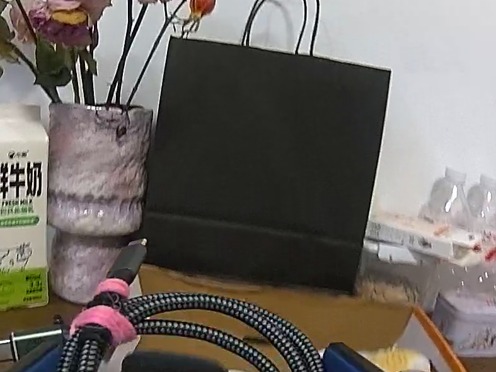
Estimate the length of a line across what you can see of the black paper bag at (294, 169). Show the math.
Physical size ~ 24.9 cm
Opposite edges: (151, 148), (374, 182)
Apparent size = sqrt((374 - 151)**2 + (182 - 148)**2) = 226 px
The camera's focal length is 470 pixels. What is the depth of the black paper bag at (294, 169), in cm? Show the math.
Distance = focal length * physical size / apparent size = 470 * 24.9 / 226 = 51.8 cm
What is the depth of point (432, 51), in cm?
55.3
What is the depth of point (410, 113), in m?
0.580
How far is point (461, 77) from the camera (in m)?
0.558
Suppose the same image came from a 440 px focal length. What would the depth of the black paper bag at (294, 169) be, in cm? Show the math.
Distance = focal length * physical size / apparent size = 440 * 24.9 / 226 = 48.5 cm
